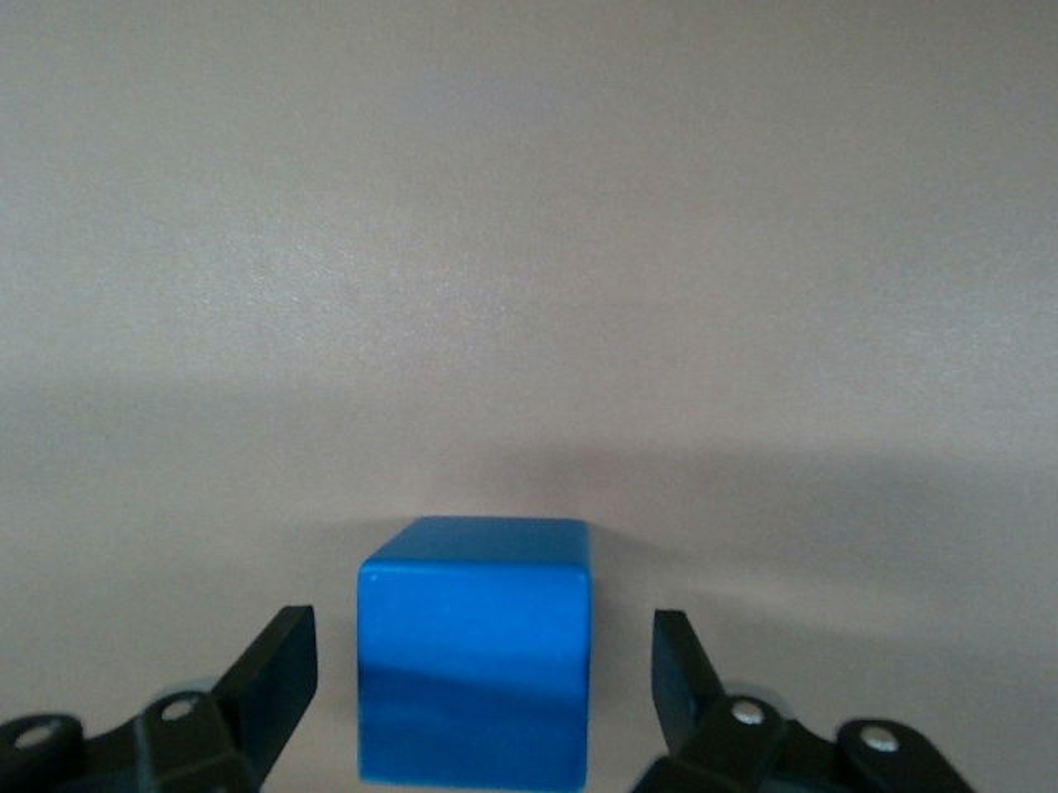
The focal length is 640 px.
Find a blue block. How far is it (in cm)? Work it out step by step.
Location: (475, 646)
Opposite edges: (357, 655), (589, 655)
Size in pixels = 589 − 357 = 232 px
Actual size ≈ 5.0 cm
Depth = focal length × actual size ÷ size in pixels = 640 × 5.0 ÷ 232 = 13.8 cm
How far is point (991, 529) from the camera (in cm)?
17.8
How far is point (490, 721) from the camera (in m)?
0.14
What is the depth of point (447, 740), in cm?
13.8
